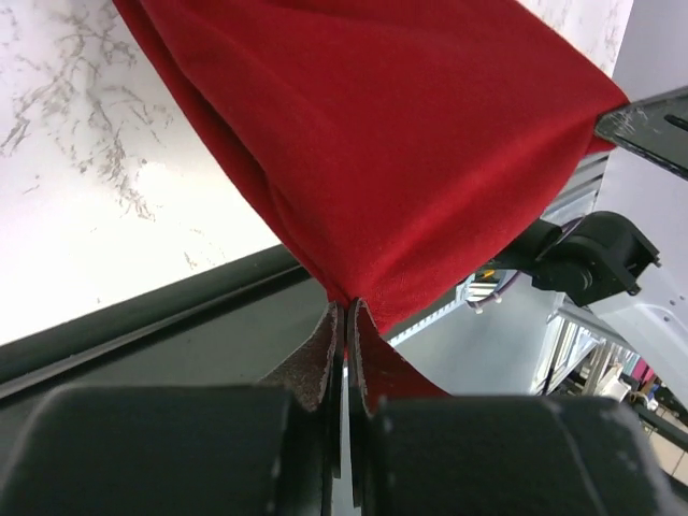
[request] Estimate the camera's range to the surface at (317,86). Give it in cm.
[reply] Roughly 17.5 centimetres from the viewpoint.
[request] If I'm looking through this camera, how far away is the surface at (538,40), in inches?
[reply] Around 9.3 inches.
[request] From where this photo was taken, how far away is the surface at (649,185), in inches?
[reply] Depth: 24.9 inches.
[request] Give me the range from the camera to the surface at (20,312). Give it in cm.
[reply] 20.9 centimetres.
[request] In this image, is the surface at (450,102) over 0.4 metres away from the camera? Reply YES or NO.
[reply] NO
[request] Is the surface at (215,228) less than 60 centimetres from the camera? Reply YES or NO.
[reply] YES
